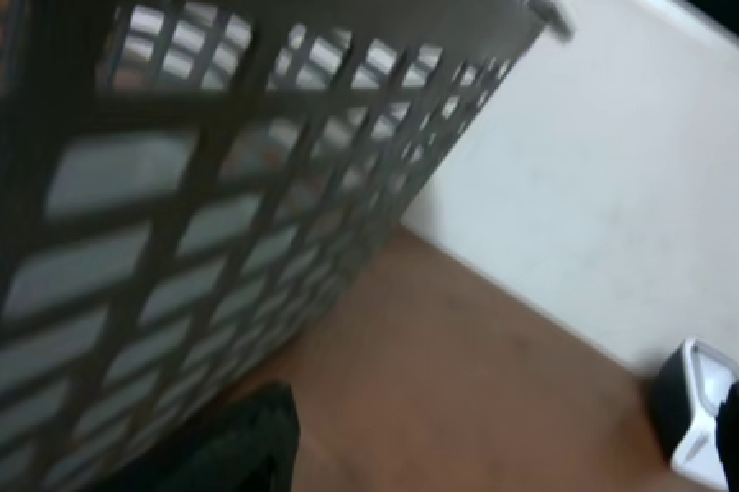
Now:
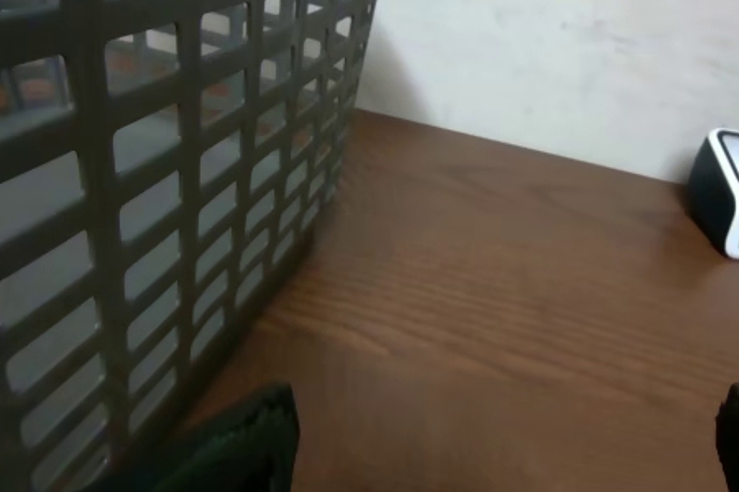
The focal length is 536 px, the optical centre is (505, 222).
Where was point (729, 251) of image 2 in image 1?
[675, 463]
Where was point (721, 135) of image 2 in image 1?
[696, 346]
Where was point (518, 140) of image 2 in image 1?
[511, 287]
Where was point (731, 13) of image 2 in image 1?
[730, 245]
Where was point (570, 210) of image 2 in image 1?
[540, 372]
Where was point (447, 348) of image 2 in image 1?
[394, 480]
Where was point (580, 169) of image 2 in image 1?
[559, 334]
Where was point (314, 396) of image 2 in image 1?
hidden
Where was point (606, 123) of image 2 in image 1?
[595, 300]
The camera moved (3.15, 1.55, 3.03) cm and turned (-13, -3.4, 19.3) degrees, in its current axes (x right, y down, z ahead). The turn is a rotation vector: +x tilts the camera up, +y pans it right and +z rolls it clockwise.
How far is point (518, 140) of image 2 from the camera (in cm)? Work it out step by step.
In image 1: (511, 287)
Lens distortion: small
With the camera's turn undone = (511, 287) rotated by (13, 3.4, -19.3) degrees = (543, 156)
Parallax in x = 543 - 518 = 25 px
Pixels from centre = 543 - 505 = 38 px
Depth = (focal length * move right - pixels from centre * move ahead) / parallax = (536 * 3.15 - 38 * 3.03) / 25 = (1688.4 - 115.14) / 25 = 1573.26 / 25 = 62.9 cm
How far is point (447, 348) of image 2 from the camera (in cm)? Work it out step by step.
In image 1: (394, 480)
Lens distortion: small
With the camera's turn undone = (394, 480) rotated by (13, 3.4, -19.3) degrees = (498, 358)
Parallax in x = 498 - 447 = 51 px
Pixels from centre = 498 - 505 = -7 px
Depth = (focal length * move right - pixels from centre * move ahead) / parallax = (536 * 3.15 - (-7) * 3.03) / 51 = (1688.4 - (-21.21)) / 51 = 1709.61 / 51 = 33.5 cm
